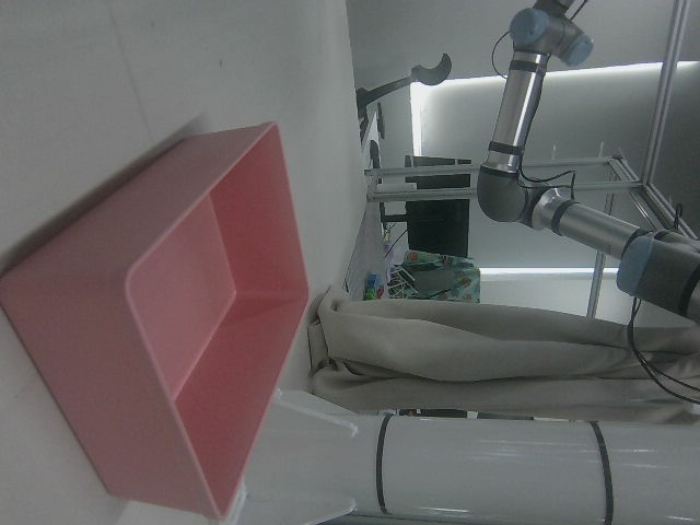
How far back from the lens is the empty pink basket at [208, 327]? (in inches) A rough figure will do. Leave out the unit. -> 24
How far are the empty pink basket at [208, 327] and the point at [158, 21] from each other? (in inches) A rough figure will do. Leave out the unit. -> 13
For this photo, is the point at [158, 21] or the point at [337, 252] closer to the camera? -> point at [158, 21]
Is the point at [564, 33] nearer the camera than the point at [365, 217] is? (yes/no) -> yes
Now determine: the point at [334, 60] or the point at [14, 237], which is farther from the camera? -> point at [334, 60]
